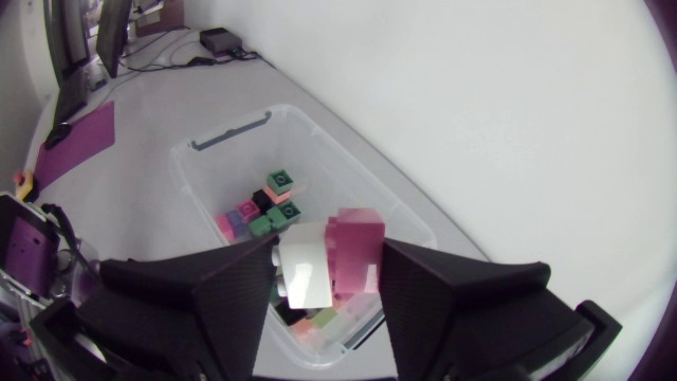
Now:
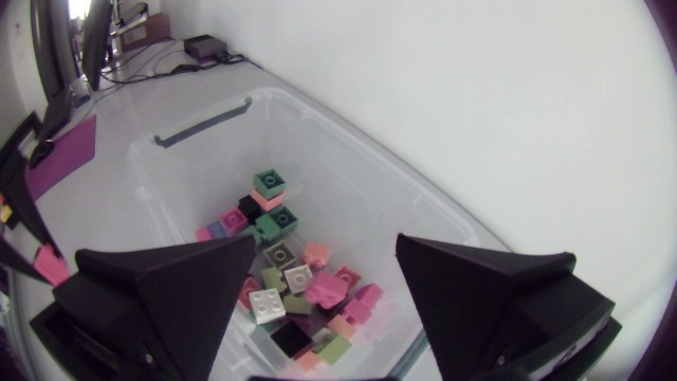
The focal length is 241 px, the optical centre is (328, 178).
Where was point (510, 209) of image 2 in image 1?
[487, 218]
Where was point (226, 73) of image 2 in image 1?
[241, 69]
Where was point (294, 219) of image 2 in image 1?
[298, 212]
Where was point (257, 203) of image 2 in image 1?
[268, 197]
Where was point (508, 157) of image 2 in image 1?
[487, 173]
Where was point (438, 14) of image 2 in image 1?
[438, 40]
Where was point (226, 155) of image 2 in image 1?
[246, 156]
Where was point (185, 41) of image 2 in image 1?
[201, 33]
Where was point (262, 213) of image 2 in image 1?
[272, 205]
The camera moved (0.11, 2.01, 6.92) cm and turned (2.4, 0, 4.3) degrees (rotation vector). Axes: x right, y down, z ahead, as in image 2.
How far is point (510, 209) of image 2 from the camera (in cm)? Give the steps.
Match in image 1: (487, 218)
Lens distortion: too large to triangulate
Depth by eye ≈ 36.5 cm
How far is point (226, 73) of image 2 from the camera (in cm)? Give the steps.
Match in image 1: (241, 69)
Lens distortion: too large to triangulate
Depth by eye ≈ 67.1 cm
